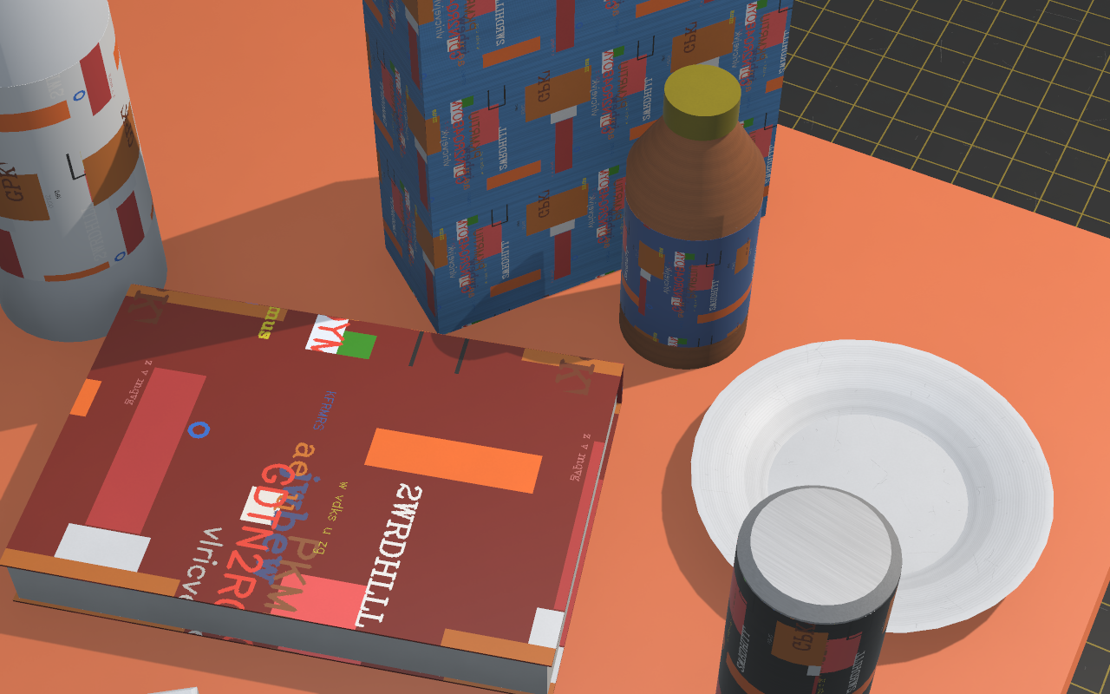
Query: Depth estimate for the plate near (891,456), please. Report lengths in mm. Tell me briefly.
Result: Depth: 785 millimetres.
Query: Tell me how far into the scene point (471,593) sits, measured from the camera. Report lengths in mm. Tell me briefly.
Result: 714 millimetres from the camera.
Query: Estimate the distance between the camera and the bottle near (691,225). Report lengths in mm. Tell me briefly.
Result: 750 millimetres, roughly.
Query: Give the depth of point (765,478) relative to the camera. Report lengths in mm. Tell me briefly.
Result: 776 millimetres or so.
Query: How far do you reckon the bottle near (691,225) is from point (471,593)? Report lengths in mm. Tell me briefly.
Result: Around 171 millimetres.
